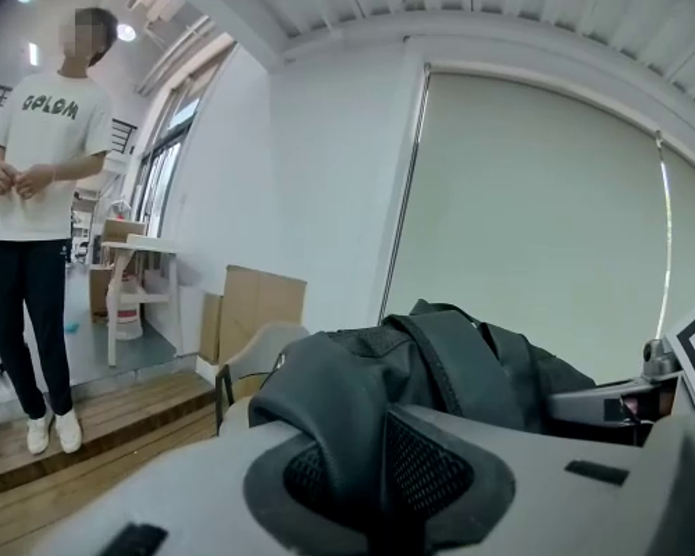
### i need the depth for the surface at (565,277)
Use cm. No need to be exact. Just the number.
72

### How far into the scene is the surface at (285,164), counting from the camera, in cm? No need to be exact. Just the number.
122

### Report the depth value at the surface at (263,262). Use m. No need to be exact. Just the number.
1.24

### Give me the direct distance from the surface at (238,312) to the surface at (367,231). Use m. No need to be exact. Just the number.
0.94

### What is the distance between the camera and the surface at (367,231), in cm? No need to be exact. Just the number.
96

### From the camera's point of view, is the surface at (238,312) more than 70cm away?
Yep

